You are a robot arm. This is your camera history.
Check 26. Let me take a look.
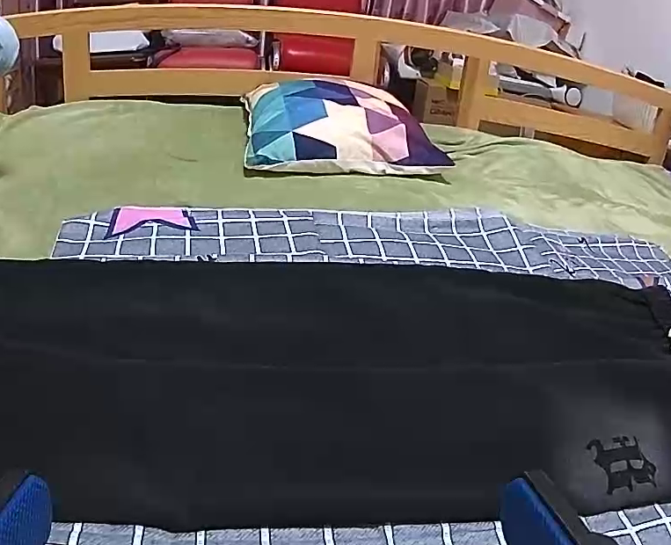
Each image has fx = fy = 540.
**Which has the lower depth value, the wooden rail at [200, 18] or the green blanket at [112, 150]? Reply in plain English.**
Comparing how far the wooden rail at [200, 18] and the green blanket at [112, 150] are from the camera, the nearer is the green blanket.

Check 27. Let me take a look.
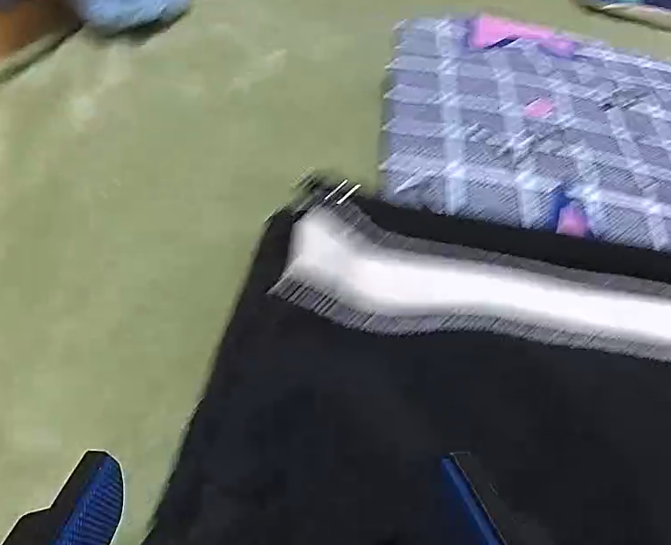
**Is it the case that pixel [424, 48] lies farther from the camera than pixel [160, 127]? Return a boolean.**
true

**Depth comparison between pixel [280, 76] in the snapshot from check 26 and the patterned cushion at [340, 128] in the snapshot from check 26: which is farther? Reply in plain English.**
Ranking pixel [280, 76] in the snapshot from check 26 and the patterned cushion at [340, 128] in the snapshot from check 26 by depth, the farther comes out as pixel [280, 76] in the snapshot from check 26.

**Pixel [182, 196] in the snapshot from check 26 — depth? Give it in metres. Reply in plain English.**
The photo places pixel [182, 196] in the snapshot from check 26 at a depth of 0.776 m.

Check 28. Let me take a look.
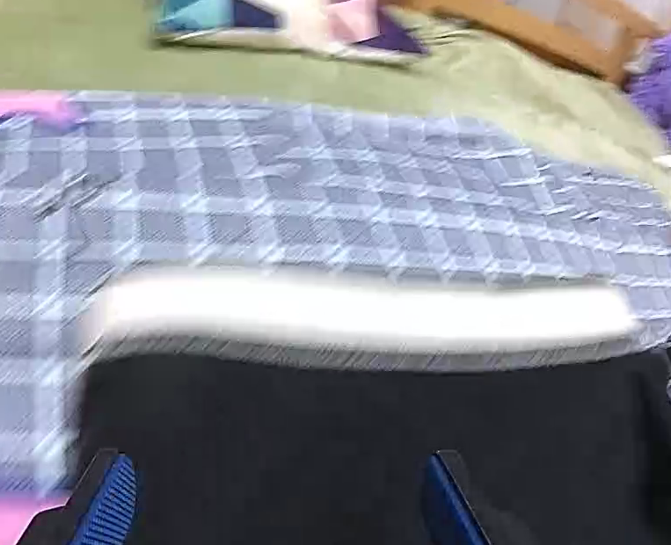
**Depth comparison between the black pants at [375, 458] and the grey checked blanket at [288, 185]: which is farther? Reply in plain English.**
As for the black pants at [375, 458] and the grey checked blanket at [288, 185], the farther away is the grey checked blanket.

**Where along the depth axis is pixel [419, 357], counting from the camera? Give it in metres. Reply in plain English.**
Looking through the camera, pixel [419, 357] is about 0.226 m away.

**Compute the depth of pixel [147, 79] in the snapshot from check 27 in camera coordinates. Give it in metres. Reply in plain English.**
Seen from the camera, pixel [147, 79] in the snapshot from check 27 lies at a depth of 0.400 m.

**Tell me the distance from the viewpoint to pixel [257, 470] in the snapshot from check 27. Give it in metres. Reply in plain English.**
The estimated depth of pixel [257, 470] in the snapshot from check 27 from the camera is 0.167 m.

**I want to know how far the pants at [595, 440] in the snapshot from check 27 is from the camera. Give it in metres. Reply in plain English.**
The pants at [595, 440] in the snapshot from check 27 sits 0.181 m from the camera.

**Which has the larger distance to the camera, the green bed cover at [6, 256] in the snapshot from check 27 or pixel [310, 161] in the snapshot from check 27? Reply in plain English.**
Seen from the camera, of the green bed cover at [6, 256] in the snapshot from check 27 and pixel [310, 161] in the snapshot from check 27 the further one is pixel [310, 161] in the snapshot from check 27.

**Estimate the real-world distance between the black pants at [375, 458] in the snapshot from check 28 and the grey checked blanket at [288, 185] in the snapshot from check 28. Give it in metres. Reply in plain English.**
The real-world distance between the black pants at [375, 458] in the snapshot from check 28 and the grey checked blanket at [288, 185] in the snapshot from check 28 is approximately 0.241 m.

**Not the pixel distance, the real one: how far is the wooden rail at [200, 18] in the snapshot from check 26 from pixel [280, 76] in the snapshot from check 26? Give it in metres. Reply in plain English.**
Pixel [280, 76] in the snapshot from check 26 lies at a distance from the wooden rail at [200, 18] in the snapshot from check 26 of about 0.218 m.

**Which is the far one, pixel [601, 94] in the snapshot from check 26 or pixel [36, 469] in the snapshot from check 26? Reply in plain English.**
From the camera's viewpoint, the farther of pixel [601, 94] in the snapshot from check 26 and pixel [36, 469] in the snapshot from check 26 is pixel [601, 94] in the snapshot from check 26.

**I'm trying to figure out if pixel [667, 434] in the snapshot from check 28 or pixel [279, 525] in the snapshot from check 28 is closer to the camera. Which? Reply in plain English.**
Between pixel [279, 525] in the snapshot from check 28 and pixel [667, 434] in the snapshot from check 28, the nearer to the camera turns out to be pixel [279, 525] in the snapshot from check 28.

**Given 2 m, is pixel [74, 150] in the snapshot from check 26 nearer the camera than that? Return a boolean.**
true

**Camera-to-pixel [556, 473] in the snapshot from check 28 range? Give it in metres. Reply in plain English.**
Pixel [556, 473] in the snapshot from check 28 sits 0.213 m from the camera.

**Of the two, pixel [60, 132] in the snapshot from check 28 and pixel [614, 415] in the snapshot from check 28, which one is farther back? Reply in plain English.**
Seen from the camera, of pixel [60, 132] in the snapshot from check 28 and pixel [614, 415] in the snapshot from check 28 the further one is pixel [60, 132] in the snapshot from check 28.

